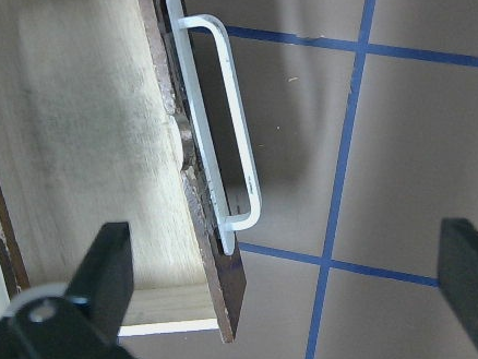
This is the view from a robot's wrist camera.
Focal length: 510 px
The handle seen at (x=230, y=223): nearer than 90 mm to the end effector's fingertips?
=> no
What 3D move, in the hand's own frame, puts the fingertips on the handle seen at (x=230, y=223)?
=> 28 mm left, 90 mm down, 200 mm forward
